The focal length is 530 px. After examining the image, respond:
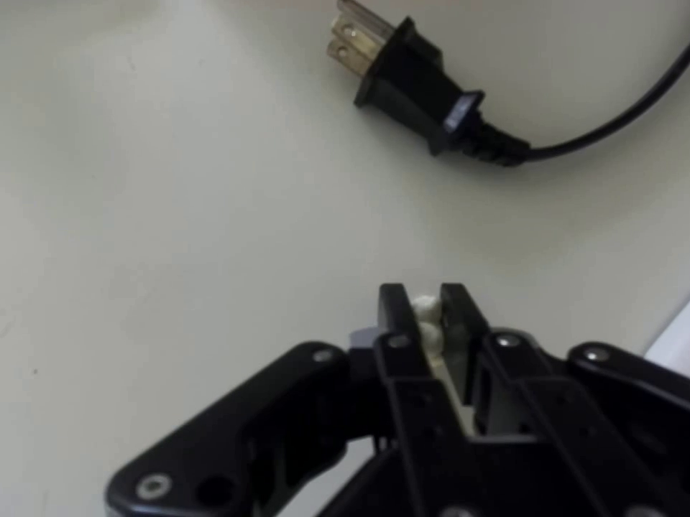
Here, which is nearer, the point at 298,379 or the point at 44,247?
the point at 298,379

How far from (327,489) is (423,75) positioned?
5.34 inches

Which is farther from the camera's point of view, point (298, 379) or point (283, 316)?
point (283, 316)

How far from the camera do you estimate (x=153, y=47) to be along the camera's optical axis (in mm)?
181

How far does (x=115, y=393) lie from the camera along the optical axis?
0.562 feet

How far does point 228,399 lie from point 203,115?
111mm

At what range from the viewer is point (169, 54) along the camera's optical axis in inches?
7.11

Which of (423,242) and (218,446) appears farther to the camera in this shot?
(423,242)

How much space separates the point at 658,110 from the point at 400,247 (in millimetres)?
103

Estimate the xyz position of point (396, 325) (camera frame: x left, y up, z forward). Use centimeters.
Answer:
(-1.3, -1.8, 13.9)

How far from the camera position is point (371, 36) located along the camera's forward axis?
16.4 centimetres

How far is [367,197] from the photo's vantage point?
0.181 metres

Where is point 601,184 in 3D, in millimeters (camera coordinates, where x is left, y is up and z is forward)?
(-88, 26, 186)

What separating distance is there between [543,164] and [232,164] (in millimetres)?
107

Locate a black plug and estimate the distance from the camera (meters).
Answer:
(418,89), 0.163 meters

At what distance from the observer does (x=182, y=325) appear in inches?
6.85

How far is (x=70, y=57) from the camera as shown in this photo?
0.179 metres

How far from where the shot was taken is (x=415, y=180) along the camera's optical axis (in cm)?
18.2
